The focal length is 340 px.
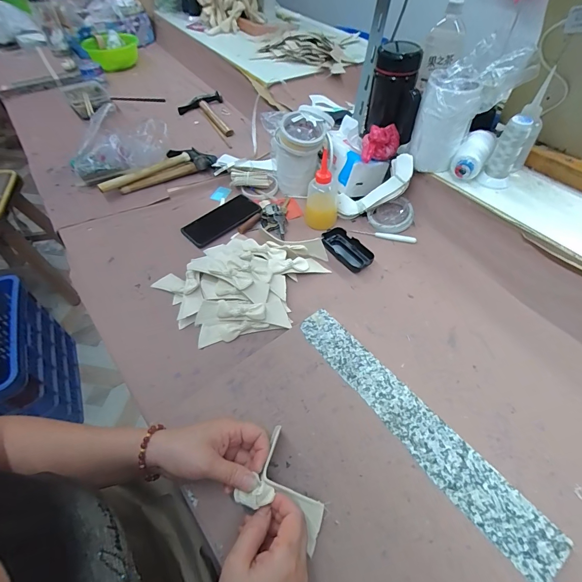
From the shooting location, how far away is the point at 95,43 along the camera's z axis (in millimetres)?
1217

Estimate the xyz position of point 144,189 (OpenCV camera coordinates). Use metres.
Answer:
(-0.339, -0.234, 0.782)

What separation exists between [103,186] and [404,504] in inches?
31.81

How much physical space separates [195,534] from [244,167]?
2.278ft

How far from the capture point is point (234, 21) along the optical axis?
123.5 centimetres

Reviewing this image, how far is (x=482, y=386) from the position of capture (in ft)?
1.62

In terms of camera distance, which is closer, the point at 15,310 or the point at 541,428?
the point at 541,428

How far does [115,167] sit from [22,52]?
108.8cm

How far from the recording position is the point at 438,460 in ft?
1.34

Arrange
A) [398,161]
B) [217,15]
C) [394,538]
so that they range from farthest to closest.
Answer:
1. [217,15]
2. [398,161]
3. [394,538]

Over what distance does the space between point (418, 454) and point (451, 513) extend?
0.07 meters

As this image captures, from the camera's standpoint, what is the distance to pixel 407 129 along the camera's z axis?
0.67 metres

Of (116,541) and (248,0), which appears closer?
(116,541)

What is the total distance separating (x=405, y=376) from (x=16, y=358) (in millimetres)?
983

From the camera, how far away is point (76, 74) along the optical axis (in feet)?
3.77

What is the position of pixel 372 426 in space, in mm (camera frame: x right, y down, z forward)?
(104, 174, 435)

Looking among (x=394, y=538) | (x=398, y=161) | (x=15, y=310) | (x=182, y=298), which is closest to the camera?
(x=394, y=538)

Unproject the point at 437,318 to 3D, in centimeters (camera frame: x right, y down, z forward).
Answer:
(24.4, 4.6, 56.5)

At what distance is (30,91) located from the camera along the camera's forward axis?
1.11 metres

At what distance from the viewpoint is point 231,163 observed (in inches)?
30.64

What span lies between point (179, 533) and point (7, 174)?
140.2cm

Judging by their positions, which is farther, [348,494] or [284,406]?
[284,406]

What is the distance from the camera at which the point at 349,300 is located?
1.942 feet
